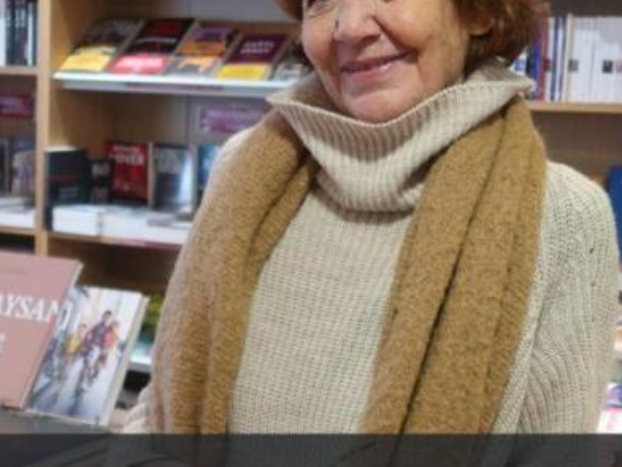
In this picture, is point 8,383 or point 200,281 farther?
point 8,383

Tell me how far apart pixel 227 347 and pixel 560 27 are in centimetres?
236

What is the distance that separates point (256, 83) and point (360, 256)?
98.7 inches

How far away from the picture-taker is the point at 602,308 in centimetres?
121

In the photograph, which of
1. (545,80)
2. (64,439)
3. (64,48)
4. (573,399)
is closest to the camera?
(573,399)

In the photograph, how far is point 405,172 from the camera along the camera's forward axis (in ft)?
4.13

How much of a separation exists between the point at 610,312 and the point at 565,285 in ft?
0.20

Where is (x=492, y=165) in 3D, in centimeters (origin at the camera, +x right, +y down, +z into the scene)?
(19, -7, 125)

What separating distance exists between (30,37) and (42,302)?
6.77 feet

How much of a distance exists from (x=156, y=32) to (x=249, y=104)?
0.41 meters

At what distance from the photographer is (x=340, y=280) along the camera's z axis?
1289 mm

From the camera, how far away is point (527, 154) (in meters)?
1.25

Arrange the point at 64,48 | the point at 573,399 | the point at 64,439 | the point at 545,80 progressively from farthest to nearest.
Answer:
the point at 64,48, the point at 545,80, the point at 64,439, the point at 573,399

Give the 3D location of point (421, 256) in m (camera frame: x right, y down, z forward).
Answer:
(0.11, 0.02, 1.21)

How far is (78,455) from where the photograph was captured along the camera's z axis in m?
2.11

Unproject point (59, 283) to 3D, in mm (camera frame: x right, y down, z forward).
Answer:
(-494, 98, 2349)

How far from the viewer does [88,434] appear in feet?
7.19

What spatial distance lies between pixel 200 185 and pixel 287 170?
2.80m

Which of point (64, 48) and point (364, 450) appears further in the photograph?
point (64, 48)

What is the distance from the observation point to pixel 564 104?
3.36 m

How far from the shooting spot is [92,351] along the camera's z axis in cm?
230

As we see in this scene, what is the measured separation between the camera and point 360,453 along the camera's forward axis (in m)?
1.20
